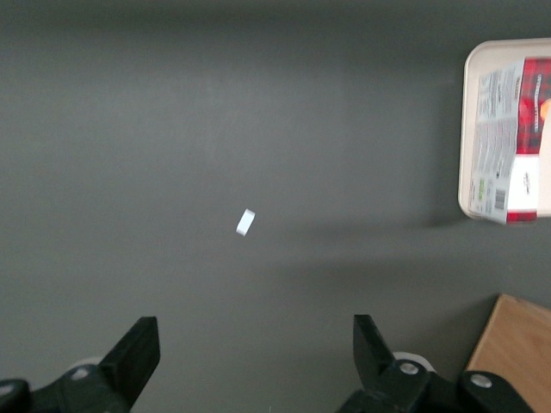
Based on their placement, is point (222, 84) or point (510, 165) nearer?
point (510, 165)

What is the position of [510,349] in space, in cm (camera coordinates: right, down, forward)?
(35.6, 21.2, 50.8)

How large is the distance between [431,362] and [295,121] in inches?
18.98

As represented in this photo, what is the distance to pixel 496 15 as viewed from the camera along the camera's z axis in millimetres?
494

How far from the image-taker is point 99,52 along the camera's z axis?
1.684ft

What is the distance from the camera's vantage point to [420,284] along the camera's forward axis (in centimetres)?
56.6

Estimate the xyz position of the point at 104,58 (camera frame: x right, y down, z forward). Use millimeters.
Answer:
(-269, -238, 515)

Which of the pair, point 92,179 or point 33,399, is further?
point 92,179

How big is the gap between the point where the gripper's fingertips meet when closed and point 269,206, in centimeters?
39.0

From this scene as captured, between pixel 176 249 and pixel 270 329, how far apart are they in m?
0.215

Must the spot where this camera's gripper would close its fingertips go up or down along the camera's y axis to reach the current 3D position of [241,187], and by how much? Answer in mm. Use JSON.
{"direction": "up", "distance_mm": 91}

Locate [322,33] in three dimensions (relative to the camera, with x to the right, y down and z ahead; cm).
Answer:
(6.7, -26.8, 50.3)

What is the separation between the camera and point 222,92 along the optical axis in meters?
0.520

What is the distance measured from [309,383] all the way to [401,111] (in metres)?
0.493

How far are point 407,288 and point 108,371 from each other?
0.540 meters

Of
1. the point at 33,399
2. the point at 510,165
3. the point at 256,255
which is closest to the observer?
the point at 33,399

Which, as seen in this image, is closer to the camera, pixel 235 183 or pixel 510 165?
pixel 510 165

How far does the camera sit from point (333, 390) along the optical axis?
1.975 ft

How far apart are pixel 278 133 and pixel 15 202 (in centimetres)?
45.4

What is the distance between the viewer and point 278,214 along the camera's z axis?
0.550m

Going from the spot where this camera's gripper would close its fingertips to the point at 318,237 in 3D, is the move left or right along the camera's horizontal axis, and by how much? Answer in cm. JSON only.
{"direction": "right", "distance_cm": 8.0}

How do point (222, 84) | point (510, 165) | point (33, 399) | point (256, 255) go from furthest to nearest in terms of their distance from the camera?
point (256, 255) → point (222, 84) → point (510, 165) → point (33, 399)

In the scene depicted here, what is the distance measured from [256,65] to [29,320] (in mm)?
592

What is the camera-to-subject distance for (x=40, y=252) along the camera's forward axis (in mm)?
570

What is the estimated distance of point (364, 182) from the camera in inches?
21.22

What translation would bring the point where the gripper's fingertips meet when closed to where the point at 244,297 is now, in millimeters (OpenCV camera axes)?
(-46, 96, 412)

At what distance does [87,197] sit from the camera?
1.812 feet
